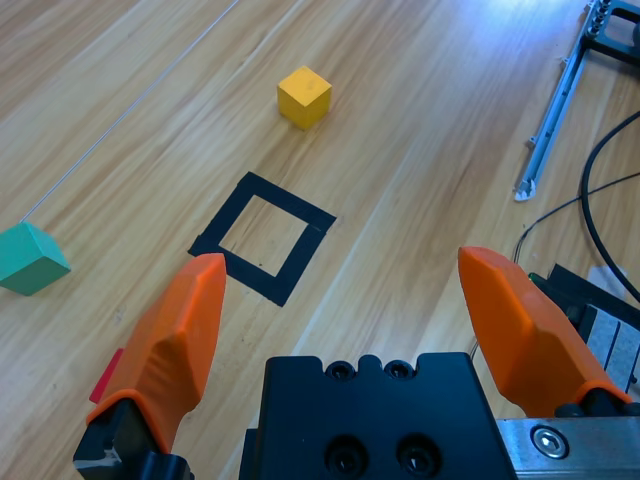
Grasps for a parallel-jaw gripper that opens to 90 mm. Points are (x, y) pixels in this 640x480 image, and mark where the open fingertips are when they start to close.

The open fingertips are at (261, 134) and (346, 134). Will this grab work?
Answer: No

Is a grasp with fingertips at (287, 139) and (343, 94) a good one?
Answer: Yes

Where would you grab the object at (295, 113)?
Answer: [[263, 111], [345, 112]]

